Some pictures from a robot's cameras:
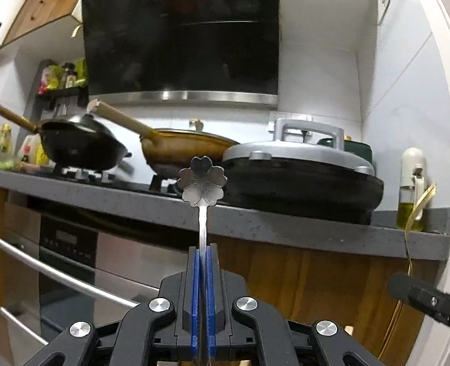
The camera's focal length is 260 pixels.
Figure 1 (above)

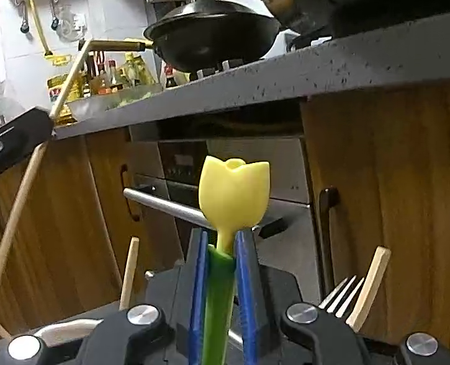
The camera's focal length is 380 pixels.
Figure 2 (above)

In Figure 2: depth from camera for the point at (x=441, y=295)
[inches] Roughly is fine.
12
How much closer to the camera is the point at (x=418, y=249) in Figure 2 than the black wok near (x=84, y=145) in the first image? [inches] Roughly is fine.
19
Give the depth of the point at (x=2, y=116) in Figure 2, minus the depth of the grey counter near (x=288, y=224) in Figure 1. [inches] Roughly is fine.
45
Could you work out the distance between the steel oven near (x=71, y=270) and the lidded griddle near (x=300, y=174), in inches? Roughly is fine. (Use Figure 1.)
19
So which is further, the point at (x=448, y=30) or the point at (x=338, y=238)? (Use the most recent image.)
point at (x=338, y=238)
